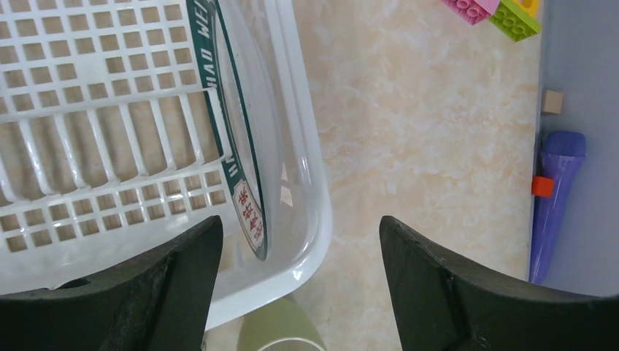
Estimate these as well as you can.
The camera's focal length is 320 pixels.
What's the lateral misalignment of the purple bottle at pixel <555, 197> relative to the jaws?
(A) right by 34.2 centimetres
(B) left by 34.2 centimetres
A
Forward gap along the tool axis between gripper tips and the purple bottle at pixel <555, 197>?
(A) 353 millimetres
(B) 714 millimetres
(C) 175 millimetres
C
